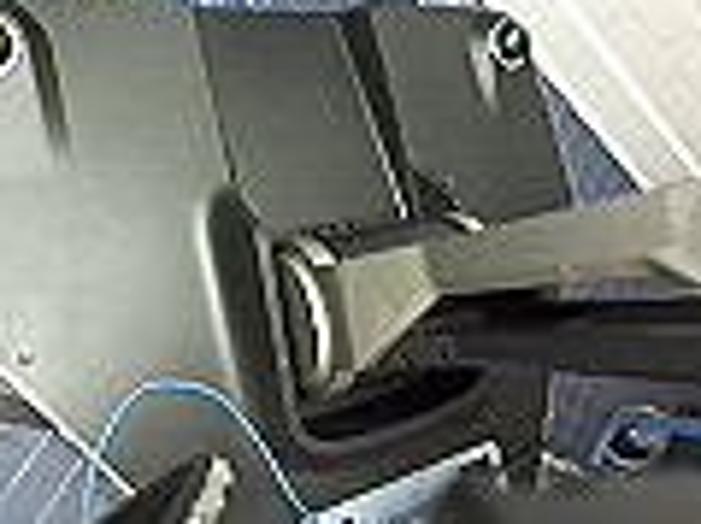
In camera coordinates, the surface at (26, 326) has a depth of 34.4 centimeters.
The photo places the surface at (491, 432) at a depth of 52.8 centimeters.
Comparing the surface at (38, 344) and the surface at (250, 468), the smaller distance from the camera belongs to the surface at (38, 344).
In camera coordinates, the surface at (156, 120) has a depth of 42.3 centimeters.
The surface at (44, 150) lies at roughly 37.3 centimeters from the camera.
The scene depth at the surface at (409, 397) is 50.2 centimeters.
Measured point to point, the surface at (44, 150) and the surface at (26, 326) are 13.3 centimeters apart.
